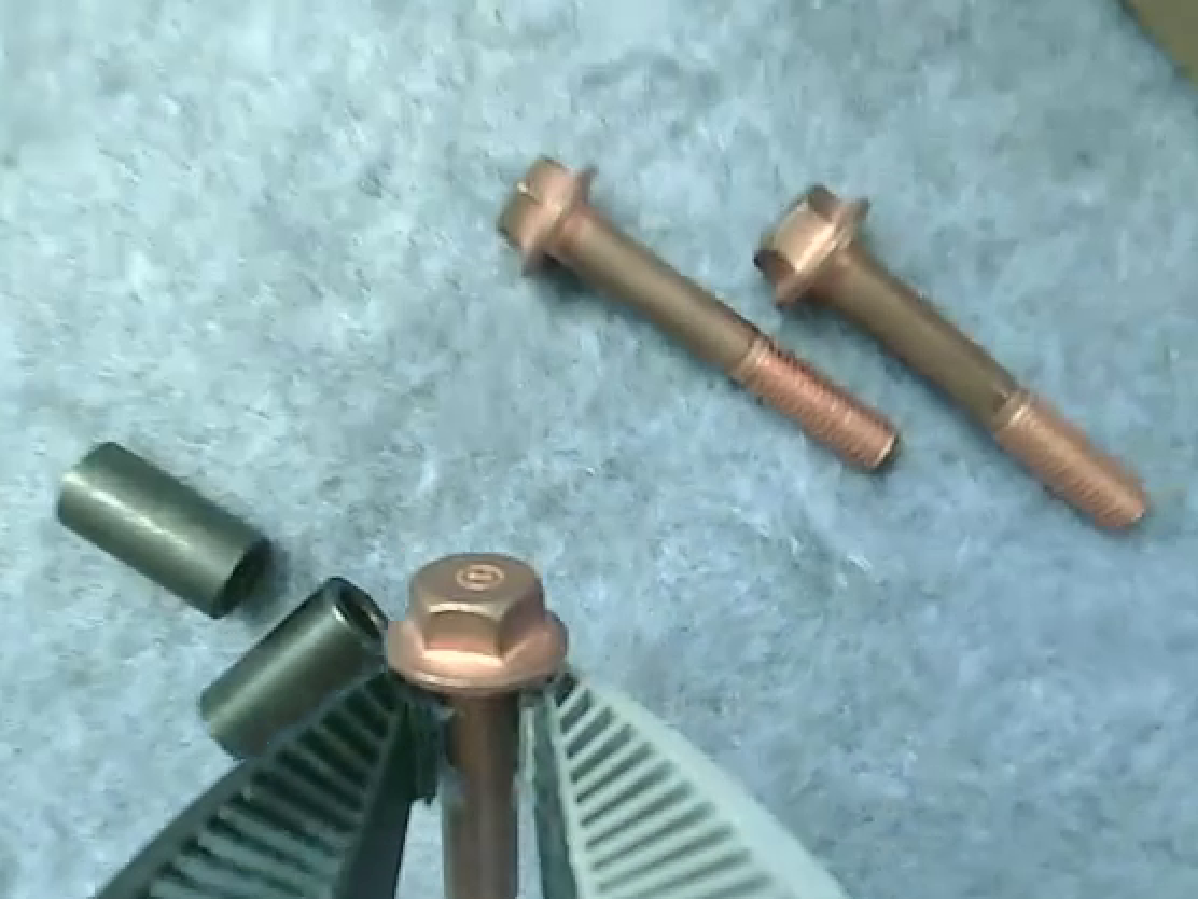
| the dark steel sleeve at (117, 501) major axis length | 3.8 centimeters |
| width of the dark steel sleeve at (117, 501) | 1.7 centimeters |
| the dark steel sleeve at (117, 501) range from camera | 17.2 centimeters |
